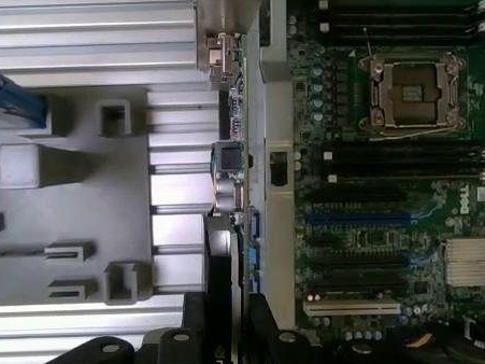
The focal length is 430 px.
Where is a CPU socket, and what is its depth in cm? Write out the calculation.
Position in the image: (413, 85)
Opposite edges: (371, 94), (457, 93)
Size in the image = sqrt((457 - 371)^2 + (94 - 93)^2) = 86 px
Actual size: about 8.1 cm
Distance = focal length * actual size / size in the image = 430 * 8.1 / 86 = 40.5 cm
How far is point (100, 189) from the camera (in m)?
0.407
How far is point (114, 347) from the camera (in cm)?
10.7
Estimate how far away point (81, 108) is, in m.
0.405
